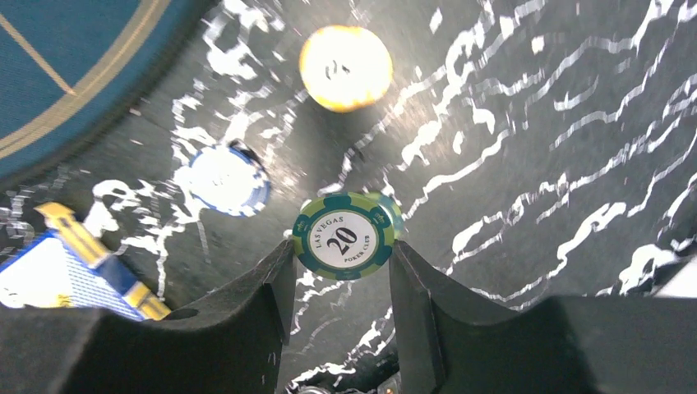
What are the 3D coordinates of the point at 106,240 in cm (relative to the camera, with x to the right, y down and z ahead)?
(-15.9, 2.6, 23.2)

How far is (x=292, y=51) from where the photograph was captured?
0.196 metres

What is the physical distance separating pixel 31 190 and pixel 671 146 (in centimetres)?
40.0

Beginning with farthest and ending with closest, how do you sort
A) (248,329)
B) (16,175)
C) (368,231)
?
1. (16,175)
2. (368,231)
3. (248,329)

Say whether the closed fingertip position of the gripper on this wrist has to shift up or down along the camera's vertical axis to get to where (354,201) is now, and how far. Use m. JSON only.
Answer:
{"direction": "up", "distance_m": 0.019}

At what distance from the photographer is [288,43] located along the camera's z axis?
0.195 metres

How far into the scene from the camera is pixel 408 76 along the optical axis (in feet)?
0.665

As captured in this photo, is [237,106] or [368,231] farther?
[237,106]

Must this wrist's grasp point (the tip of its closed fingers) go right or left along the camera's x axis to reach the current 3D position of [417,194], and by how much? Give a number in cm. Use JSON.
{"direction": "right", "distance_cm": 4.5}

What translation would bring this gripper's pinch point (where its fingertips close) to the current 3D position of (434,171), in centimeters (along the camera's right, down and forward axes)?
(5.5, -3.7, 7.2)

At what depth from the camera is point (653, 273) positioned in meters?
0.250

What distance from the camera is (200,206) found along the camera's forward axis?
22.5 cm

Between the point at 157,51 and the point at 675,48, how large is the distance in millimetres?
290

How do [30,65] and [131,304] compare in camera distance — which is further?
[131,304]

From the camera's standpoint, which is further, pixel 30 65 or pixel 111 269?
pixel 111 269

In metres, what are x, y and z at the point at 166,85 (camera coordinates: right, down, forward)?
(-0.103, -0.065, 0.200)

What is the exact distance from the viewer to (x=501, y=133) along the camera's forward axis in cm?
21.5

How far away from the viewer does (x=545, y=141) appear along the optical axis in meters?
0.217

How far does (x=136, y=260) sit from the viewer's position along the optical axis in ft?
0.779

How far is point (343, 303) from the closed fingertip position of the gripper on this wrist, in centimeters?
11.6

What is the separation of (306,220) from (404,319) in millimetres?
59

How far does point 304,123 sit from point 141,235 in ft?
0.429

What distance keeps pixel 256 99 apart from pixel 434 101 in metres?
0.103

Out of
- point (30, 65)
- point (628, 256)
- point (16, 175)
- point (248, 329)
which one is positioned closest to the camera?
point (248, 329)

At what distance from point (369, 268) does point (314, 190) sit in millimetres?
92

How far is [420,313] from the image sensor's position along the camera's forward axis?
0.243ft

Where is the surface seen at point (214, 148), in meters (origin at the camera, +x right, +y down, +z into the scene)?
(-0.077, -0.030, 0.205)
